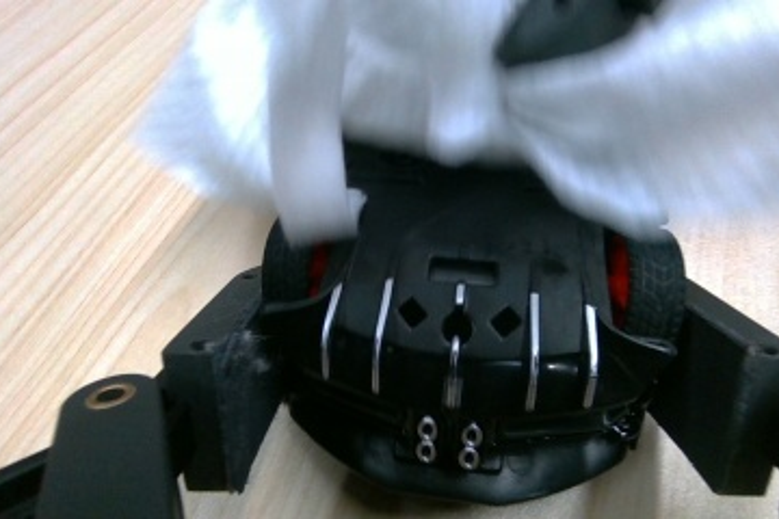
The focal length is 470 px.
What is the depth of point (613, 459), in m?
0.08
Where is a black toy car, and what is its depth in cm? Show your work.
Position in the image: (468, 329)
Edge pixels: (264, 303), (669, 359)
Apparent span = √((669 − 264)² + (359 − 303)²) = 409 px
True span ≈ 6.3 cm
Distance = focal length × true span ÷ apparent span = 470 × 6.3 ÷ 409 = 7.2 cm
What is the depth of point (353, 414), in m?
0.08
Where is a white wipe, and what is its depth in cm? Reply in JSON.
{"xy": [702, 122], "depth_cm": 6.6}
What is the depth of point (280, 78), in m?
0.08
